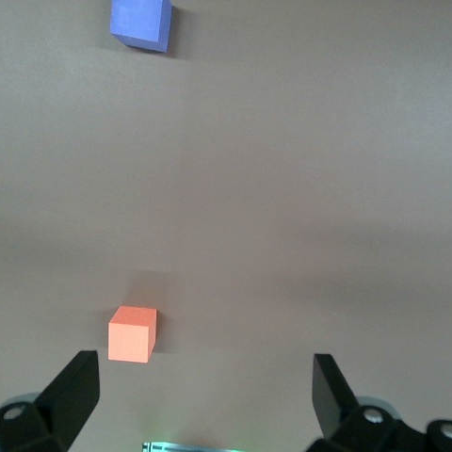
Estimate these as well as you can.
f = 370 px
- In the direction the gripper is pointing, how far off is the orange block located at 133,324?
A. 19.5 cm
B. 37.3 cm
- B
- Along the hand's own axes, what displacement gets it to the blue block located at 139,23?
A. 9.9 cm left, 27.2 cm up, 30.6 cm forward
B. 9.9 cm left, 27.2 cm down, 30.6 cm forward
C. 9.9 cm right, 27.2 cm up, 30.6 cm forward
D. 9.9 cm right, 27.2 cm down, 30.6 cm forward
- A
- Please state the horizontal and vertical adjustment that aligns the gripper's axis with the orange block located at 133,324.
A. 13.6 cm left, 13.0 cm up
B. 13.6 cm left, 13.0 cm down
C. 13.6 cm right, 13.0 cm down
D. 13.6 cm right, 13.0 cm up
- B
